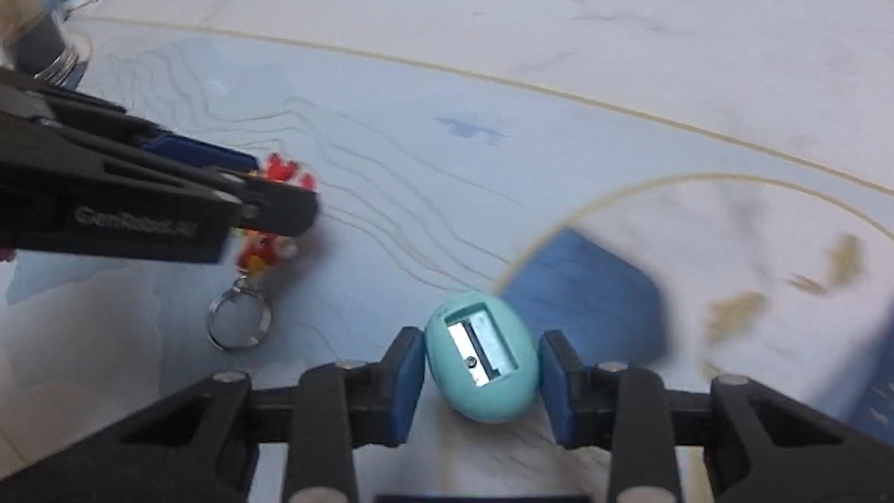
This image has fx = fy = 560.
Swinging the camera left or right: which one points it more away from the keychain @ x=262, y=250?
right

If the keychain @ x=262, y=250 and the small turquoise egg-shaped pencil sharpener @ x=482, y=355 were lined up directly in front of the lens without changing how far each is from it, which would stay fully visible, the keychain @ x=262, y=250 or the small turquoise egg-shaped pencil sharpener @ x=482, y=355?
the small turquoise egg-shaped pencil sharpener

If arms enter from the left and right edges of the photo and the nearer arm always does the grasp, should the right arm take the keychain @ x=262, y=250?
no

